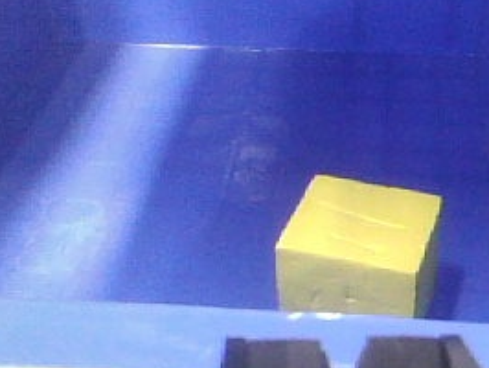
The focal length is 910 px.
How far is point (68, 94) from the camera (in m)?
0.601
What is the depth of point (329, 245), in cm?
37.8
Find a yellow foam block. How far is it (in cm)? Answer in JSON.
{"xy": [355, 247], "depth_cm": 37.7}
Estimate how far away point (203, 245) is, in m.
0.474
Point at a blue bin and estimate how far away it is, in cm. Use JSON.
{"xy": [65, 85], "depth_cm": 61.0}
